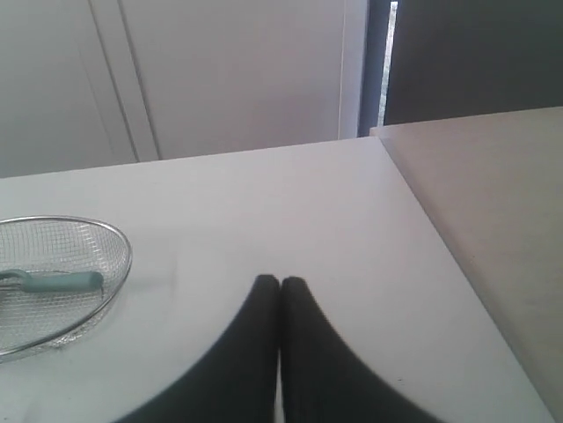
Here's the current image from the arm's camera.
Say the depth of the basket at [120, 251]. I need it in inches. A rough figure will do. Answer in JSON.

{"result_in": 22}

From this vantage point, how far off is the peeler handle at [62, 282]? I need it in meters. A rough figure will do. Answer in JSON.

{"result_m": 0.57}

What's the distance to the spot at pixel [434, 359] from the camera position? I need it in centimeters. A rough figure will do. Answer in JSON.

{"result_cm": 47}

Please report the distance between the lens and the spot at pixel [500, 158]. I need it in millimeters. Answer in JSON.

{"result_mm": 752}

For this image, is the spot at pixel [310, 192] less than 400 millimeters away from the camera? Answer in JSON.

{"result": false}

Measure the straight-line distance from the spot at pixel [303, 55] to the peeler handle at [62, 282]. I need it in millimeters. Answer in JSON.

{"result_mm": 700}

